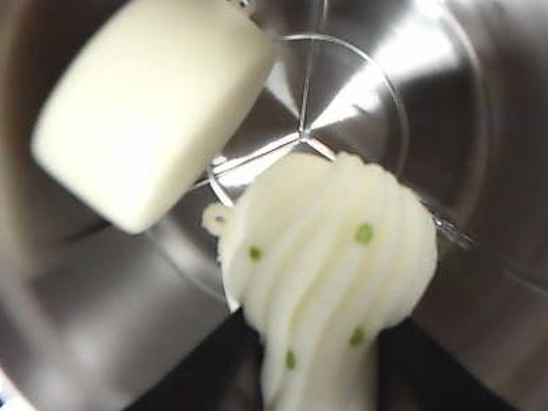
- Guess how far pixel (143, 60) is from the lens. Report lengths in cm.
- 13.9 centimeters
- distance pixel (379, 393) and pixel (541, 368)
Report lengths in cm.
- 4.5 centimeters
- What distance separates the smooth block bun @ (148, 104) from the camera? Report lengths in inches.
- 5.6 inches
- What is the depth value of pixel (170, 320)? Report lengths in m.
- 0.172 meters
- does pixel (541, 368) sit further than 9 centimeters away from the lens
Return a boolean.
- true
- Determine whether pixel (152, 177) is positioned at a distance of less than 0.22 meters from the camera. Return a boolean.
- true
